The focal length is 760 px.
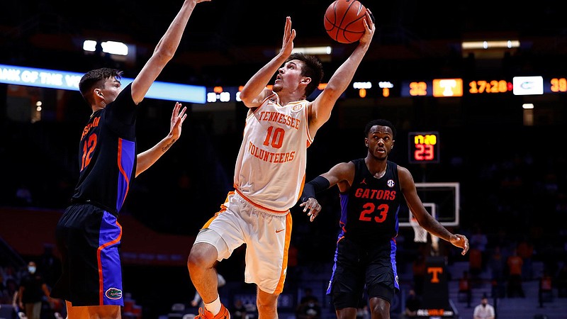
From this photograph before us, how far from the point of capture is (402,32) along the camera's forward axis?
1147 inches

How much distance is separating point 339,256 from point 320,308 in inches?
480

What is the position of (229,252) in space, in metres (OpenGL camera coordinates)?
(-0.45, -0.78, -6.36)

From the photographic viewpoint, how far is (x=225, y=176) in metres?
26.9

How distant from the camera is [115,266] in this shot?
552 cm

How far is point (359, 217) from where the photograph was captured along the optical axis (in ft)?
24.9

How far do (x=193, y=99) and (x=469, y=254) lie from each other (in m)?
10.4

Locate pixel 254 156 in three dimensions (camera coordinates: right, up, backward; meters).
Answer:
(-0.25, 0.03, -6.51)

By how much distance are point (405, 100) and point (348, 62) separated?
26414mm

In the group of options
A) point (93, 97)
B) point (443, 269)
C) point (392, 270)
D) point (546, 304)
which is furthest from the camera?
point (546, 304)

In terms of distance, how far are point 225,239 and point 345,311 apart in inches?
65.5

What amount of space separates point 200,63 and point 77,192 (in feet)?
89.9

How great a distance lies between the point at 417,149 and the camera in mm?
16672

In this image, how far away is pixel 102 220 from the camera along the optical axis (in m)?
5.53

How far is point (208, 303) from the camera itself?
6.15 m

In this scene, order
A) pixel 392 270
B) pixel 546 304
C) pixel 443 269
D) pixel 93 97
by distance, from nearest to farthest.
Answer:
pixel 93 97
pixel 392 270
pixel 443 269
pixel 546 304

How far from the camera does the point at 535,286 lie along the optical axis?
20.5 metres

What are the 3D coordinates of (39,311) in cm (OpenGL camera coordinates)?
(-539, -336, -1670)

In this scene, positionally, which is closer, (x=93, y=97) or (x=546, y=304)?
(x=93, y=97)

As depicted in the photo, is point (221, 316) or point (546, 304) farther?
point (546, 304)

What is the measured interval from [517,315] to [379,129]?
1329 cm

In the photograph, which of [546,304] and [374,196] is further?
[546,304]

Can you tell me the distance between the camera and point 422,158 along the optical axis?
54.6 ft
